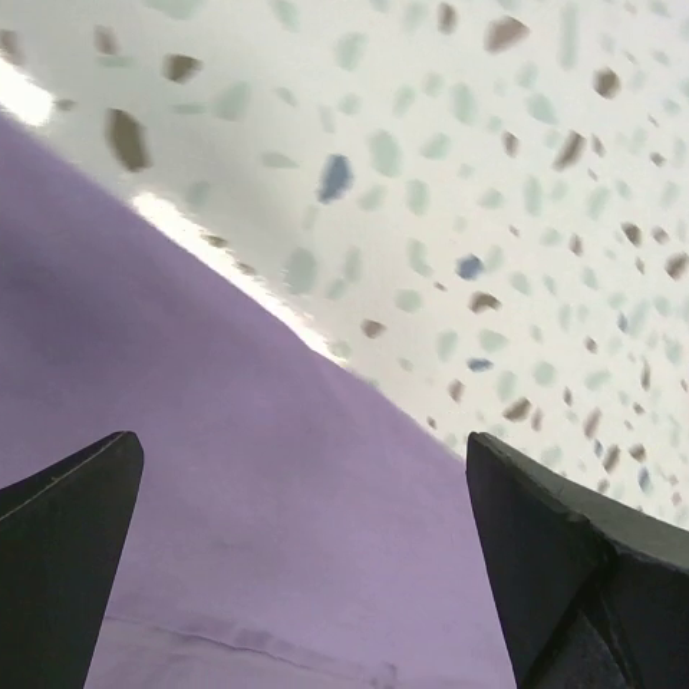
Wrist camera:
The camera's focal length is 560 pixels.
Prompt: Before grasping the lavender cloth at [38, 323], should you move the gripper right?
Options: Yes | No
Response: No

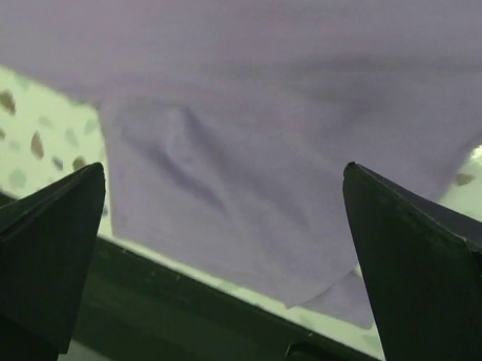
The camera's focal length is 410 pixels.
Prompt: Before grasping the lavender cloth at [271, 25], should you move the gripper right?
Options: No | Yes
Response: Yes

